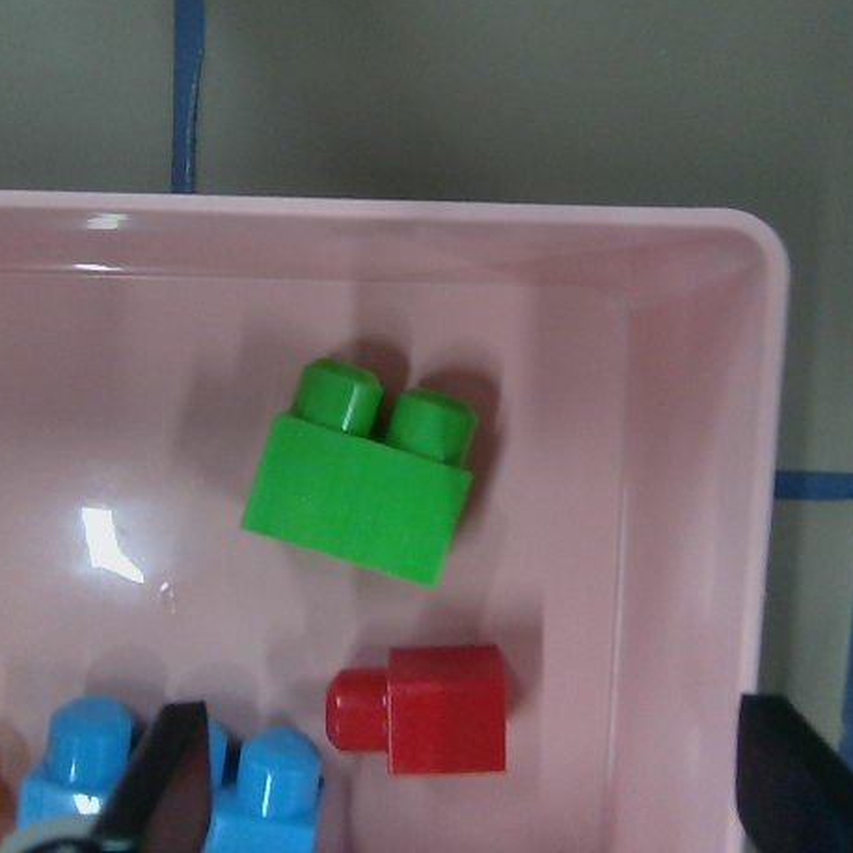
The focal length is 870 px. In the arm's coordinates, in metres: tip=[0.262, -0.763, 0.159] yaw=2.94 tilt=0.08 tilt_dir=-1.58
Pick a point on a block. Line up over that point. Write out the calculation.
Block: at (349, 494)
Where the gripper would land: (446, 556)
Gap right in the picture ≈ -0.031 m
Gap up in the picture ≈ 0.027 m
Picture right, in the arm's axes = (cos(yaw), sin(yaw)) = (cos(2.94), sin(2.94)) = (-0.980, 0.200)
Picture up, in the arm's axes = (-sin(yaw), cos(yaw)) = (-0.200, -0.980)
Move = gap right * picture right + gap up * picture up = -0.031 * (-0.980, 0.200) + 0.027 * (-0.200, -0.980) = (0.025, -0.033) m
Goal = tip + move = (0.262, -0.763) + (0.025, -0.033) = (0.287, -0.796) m
Length of the move = sqrt(0.025^2 + (-0.033)^2) = 0.041 m
Already lined up (within 0.02 m)? 0.041 >= 0.02, so no
